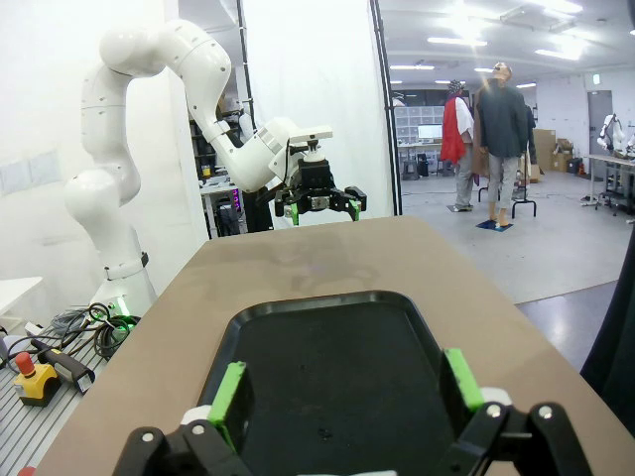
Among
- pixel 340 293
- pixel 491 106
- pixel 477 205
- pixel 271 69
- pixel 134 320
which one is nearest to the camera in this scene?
pixel 340 293

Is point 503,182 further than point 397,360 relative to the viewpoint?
Yes

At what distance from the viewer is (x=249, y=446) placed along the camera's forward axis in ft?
0.960

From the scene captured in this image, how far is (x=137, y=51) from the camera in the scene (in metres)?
0.552

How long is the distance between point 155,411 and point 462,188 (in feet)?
13.825

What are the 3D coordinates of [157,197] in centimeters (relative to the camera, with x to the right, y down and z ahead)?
(-81.8, -26.4, 167.4)

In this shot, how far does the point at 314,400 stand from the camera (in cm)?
34.6

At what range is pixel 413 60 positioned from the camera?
546.1cm

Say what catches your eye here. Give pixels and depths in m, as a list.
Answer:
- tray [327, 377]: 0.380 m

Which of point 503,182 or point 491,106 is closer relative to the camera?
point 491,106

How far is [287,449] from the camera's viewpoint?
0.940ft

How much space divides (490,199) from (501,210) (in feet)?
0.724

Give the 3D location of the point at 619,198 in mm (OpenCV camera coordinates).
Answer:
(4307, -725, 3714)

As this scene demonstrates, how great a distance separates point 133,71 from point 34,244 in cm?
180.6

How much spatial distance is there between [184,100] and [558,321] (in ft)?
8.254

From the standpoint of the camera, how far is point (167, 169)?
64.67 inches

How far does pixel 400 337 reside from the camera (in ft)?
1.429

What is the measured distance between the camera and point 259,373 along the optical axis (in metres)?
0.397
